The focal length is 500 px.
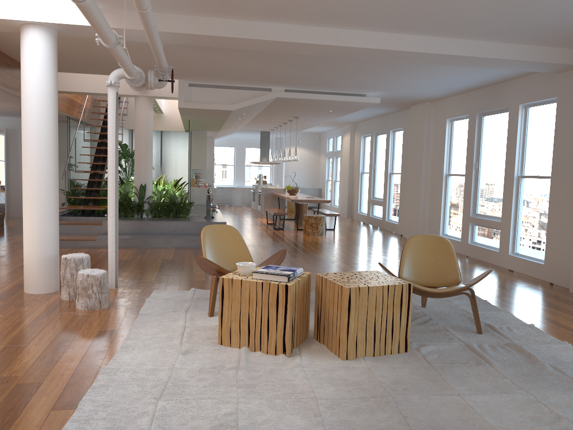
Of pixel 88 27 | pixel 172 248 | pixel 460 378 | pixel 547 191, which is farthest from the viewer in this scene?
pixel 172 248

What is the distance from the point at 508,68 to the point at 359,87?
262 centimetres

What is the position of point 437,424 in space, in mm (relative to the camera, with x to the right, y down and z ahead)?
(787, 1093, 2589)

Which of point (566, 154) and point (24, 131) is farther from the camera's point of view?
point (566, 154)

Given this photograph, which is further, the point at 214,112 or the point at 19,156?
the point at 19,156

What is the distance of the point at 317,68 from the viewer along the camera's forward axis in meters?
6.73

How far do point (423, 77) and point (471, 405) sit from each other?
5.38 metres

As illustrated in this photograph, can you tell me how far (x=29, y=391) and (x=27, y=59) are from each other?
3.31 meters

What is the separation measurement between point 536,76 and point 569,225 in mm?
2067

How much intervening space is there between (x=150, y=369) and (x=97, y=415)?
0.60 metres

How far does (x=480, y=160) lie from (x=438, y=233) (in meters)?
1.72

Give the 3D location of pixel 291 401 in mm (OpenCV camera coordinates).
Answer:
(30, 1048, 2786)

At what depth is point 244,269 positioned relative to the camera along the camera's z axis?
12.0ft

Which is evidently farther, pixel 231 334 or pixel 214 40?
pixel 214 40

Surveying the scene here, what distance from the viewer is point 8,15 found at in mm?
4620

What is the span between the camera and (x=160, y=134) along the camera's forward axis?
522 inches

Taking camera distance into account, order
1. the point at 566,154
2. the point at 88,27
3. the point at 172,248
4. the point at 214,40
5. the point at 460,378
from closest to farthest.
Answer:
the point at 460,378, the point at 88,27, the point at 214,40, the point at 566,154, the point at 172,248

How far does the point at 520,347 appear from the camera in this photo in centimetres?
375

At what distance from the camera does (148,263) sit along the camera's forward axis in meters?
6.67

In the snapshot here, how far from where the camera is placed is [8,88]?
656 centimetres

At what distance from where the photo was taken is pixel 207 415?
103 inches

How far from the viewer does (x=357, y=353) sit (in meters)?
3.47

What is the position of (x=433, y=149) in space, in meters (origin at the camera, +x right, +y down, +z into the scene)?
(2.80, -1.25, 9.47)
